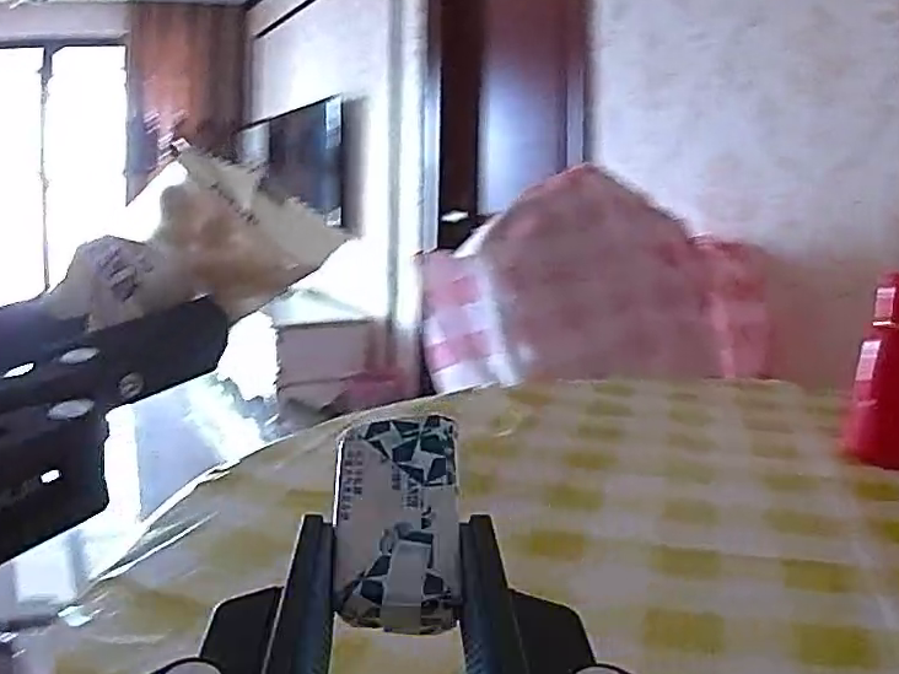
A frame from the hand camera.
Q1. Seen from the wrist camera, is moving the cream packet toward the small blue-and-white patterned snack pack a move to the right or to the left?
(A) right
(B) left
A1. A

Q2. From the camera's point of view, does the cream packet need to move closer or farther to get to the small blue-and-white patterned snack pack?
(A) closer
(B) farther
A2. A

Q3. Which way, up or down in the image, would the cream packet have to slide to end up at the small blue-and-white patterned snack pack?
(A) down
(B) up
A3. A

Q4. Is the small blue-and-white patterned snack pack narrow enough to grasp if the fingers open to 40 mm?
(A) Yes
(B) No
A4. A

